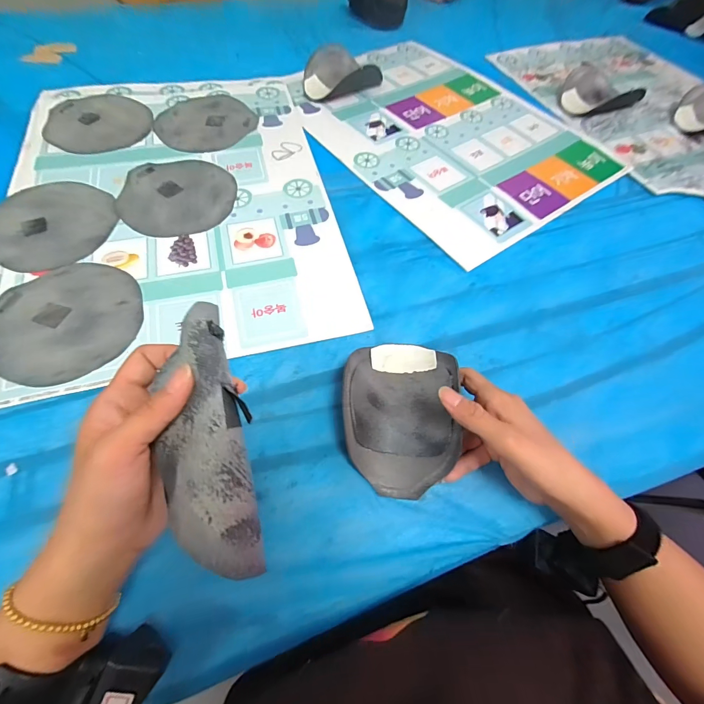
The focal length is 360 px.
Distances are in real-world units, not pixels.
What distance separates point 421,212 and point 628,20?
3.318ft

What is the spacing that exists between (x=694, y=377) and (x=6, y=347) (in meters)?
0.727

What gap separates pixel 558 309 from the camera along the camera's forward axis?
0.427 meters

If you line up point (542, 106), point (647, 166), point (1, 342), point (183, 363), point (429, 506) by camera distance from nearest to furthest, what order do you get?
1. point (183, 363)
2. point (429, 506)
3. point (1, 342)
4. point (647, 166)
5. point (542, 106)

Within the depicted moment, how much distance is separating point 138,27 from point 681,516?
1594mm

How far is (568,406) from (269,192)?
1.493ft

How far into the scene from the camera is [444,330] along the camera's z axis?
40.5 centimetres

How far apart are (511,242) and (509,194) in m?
0.100

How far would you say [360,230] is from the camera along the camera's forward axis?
0.468 m

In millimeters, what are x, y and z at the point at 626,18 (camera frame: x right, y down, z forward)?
(715, -866, 945)

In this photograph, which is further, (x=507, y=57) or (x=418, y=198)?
(x=507, y=57)

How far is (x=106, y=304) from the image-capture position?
393 millimetres

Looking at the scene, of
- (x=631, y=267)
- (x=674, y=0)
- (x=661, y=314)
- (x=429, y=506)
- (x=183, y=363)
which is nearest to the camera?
(x=183, y=363)

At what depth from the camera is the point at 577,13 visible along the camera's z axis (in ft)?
3.185

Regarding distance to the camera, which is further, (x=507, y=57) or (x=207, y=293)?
(x=507, y=57)

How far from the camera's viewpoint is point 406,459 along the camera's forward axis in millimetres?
319

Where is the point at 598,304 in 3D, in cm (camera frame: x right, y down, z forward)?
(29.7, -5.7, 43.7)

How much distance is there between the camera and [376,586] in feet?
0.920

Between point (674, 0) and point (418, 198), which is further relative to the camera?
point (674, 0)

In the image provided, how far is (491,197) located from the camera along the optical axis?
0.523 meters

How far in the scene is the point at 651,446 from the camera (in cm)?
35.5

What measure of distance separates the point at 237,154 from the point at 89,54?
466mm

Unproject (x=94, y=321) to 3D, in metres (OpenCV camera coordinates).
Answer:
(-0.274, -0.032, 0.380)
